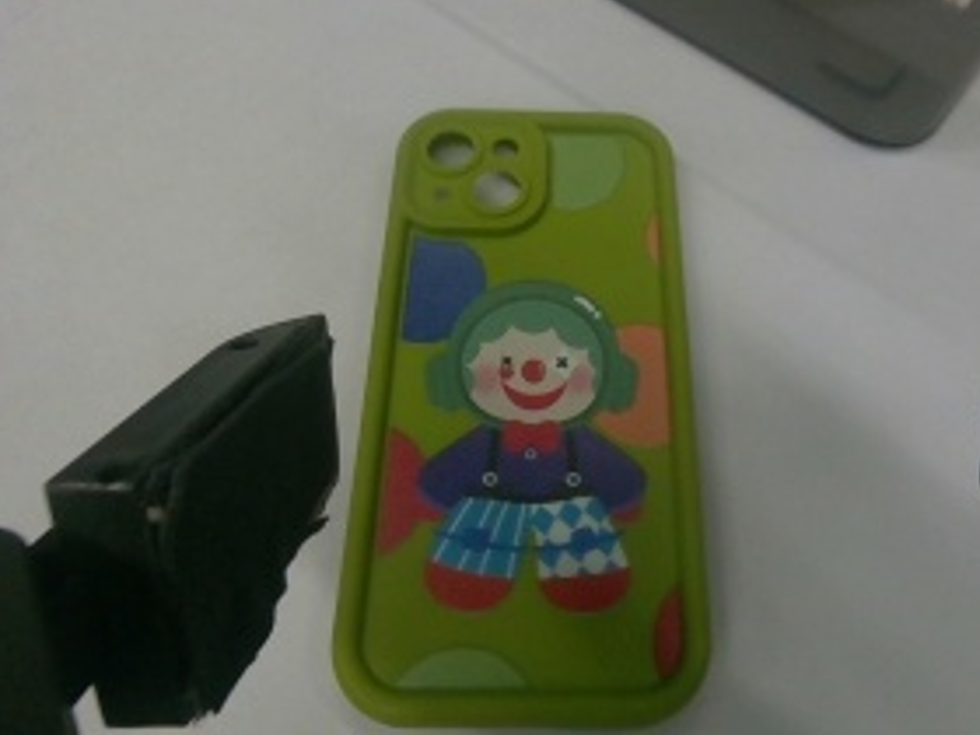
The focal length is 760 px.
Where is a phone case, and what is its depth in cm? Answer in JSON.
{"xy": [526, 593], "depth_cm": 15.5}
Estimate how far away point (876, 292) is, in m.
0.205
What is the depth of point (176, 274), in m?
0.197
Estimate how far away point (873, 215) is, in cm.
21.7
